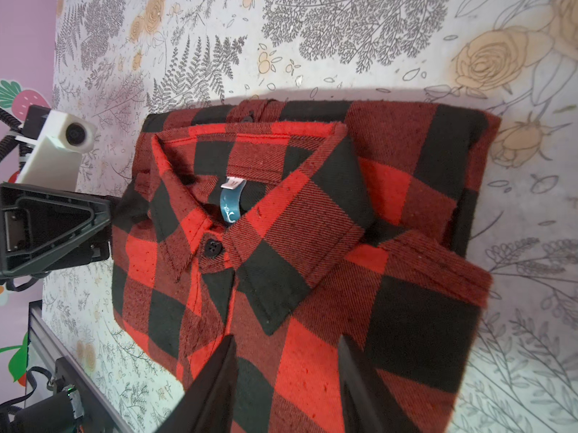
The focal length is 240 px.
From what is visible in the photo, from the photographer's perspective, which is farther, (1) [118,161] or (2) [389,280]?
(1) [118,161]

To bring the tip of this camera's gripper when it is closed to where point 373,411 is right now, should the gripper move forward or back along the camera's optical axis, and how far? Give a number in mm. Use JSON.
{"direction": "back", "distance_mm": 34}

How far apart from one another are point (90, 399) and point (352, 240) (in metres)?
0.445

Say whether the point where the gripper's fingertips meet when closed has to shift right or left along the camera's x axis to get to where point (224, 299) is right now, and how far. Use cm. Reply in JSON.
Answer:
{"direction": "left", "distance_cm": 3.8}

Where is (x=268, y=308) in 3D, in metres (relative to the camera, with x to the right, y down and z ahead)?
(-0.011, 0.045, 0.130)

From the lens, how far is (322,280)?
121 millimetres

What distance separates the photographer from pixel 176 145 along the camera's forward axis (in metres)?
0.186

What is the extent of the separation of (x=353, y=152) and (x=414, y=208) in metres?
0.036

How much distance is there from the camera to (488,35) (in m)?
0.115

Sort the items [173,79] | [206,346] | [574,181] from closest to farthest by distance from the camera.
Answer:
1. [574,181]
2. [206,346]
3. [173,79]

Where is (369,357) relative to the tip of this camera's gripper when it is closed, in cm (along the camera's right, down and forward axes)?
(3.7, 1.0, 1.4)

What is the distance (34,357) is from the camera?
20.29 inches

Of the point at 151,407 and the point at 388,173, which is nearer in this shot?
the point at 388,173

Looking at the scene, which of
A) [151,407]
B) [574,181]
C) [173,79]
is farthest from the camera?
[151,407]

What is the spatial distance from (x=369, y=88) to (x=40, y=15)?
2.331ft

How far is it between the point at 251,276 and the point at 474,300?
0.099 meters

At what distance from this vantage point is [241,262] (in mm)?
134

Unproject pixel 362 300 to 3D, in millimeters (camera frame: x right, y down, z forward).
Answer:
(33, 35, 112)

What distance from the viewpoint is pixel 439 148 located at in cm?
10.6

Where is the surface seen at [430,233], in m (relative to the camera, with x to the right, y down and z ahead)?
(0.062, 0.007, 0.108)

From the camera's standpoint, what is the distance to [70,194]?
181 millimetres

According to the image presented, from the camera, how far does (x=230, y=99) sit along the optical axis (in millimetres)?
208

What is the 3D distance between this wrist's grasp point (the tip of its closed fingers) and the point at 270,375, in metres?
0.053

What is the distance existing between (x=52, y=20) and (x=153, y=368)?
664 millimetres

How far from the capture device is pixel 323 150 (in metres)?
0.116

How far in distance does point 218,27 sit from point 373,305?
0.247m

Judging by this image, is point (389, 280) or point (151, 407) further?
point (151, 407)
